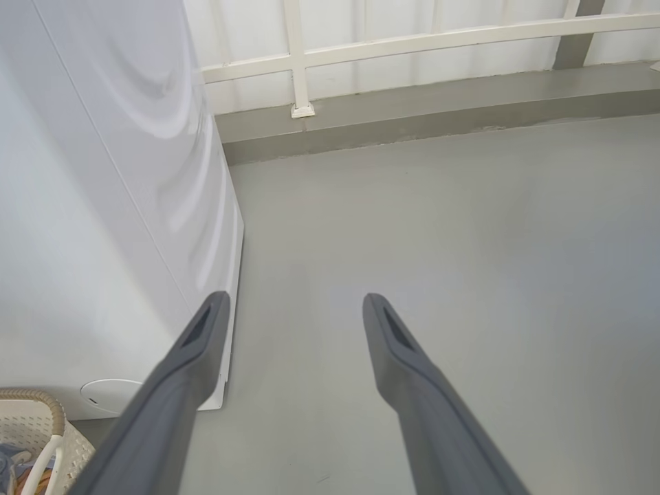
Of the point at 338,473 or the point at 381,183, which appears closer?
the point at 338,473

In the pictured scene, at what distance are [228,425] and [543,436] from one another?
0.376 metres

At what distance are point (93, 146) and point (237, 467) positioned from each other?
384mm

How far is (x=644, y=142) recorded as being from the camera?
2.847 ft

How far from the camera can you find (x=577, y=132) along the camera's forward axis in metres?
0.929

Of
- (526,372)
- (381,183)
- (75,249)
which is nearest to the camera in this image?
(75,249)

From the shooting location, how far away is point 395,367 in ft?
0.266

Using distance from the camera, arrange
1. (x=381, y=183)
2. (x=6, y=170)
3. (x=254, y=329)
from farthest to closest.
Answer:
(x=381, y=183) > (x=254, y=329) > (x=6, y=170)

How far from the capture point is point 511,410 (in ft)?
1.419

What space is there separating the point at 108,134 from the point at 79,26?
2.87 inches

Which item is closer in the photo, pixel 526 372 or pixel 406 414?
pixel 406 414

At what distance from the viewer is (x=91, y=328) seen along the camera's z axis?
0.285 metres

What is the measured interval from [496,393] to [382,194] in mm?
471

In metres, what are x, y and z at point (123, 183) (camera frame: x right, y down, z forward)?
(-0.163, -0.051, 0.249)

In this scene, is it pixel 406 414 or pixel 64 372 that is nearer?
pixel 406 414

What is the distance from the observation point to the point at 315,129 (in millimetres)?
944

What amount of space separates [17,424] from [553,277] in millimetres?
792

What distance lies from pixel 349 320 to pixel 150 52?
0.442 m

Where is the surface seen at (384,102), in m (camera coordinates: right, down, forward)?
(0.164, -0.437, 1.046)

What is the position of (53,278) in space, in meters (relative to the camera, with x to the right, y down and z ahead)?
(-0.218, 0.025, 0.240)

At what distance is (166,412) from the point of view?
0.061 m

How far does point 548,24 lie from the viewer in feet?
3.092

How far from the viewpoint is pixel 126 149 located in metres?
0.258
